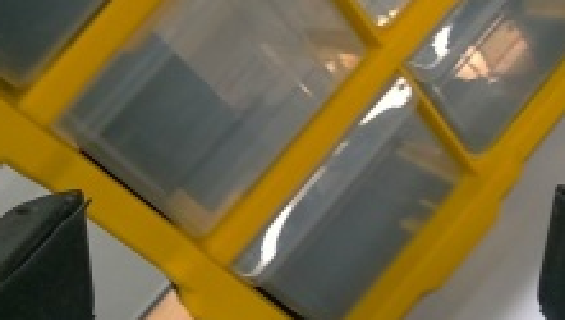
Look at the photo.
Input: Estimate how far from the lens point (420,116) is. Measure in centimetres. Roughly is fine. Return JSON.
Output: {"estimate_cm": 27}
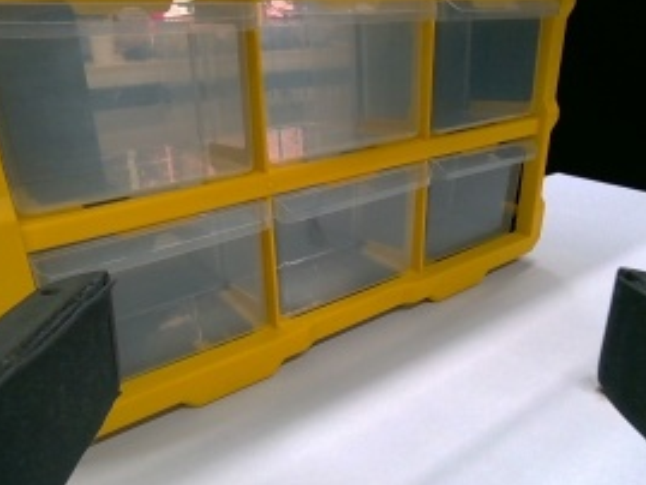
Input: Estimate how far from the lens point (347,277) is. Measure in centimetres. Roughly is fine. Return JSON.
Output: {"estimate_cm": 35}
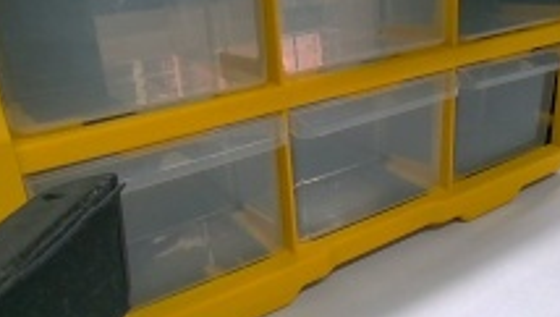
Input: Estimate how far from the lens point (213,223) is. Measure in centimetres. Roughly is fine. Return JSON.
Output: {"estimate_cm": 29}
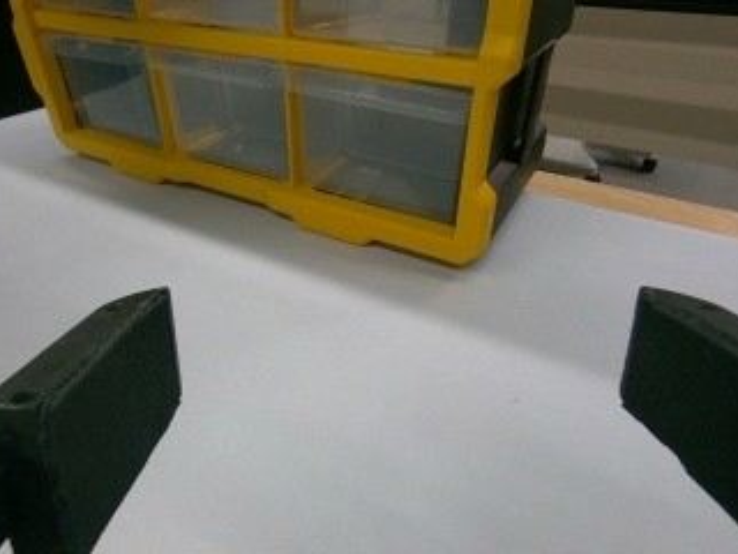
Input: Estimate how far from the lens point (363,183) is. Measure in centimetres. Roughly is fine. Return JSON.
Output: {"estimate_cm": 32}
